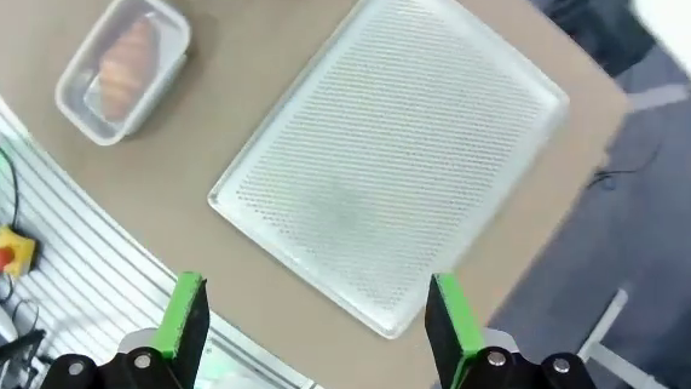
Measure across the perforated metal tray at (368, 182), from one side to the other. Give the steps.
Real span ~ 30.9 cm
Edge pixels: (299, 77), (485, 222)
Apparent span = sqrt((485 - 299)**2 + (222 - 77)**2) = 236 px
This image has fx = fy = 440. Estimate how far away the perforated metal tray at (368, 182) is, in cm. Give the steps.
Distance = focal length * real span / apparent span = 440 * 30.9 / 236 = 57.6 cm
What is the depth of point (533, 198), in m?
0.55
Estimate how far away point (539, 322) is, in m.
1.41
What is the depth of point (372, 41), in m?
0.56
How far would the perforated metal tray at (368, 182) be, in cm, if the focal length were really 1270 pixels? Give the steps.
Distance = focal length * real span / apparent span = 1270 * 30.9 / 236 = 166.3 cm
